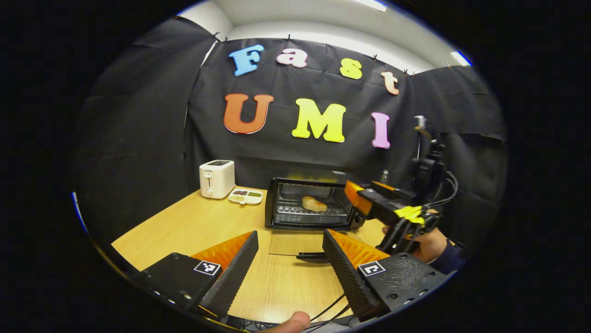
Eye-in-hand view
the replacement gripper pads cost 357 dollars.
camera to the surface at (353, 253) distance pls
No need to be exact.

9 cm.

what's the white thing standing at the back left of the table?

that's a white toaster.

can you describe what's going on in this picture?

it's a fisheye view over a wooden table with a few kitchen things on it, surrounded by black cloth with colorful letters. gripper jaws stick in from the bottom, and another black and orange device is on the right with someone's hand near it.

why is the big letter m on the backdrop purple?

it's not purple, the m is yellow.

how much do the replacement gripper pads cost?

357 dollars

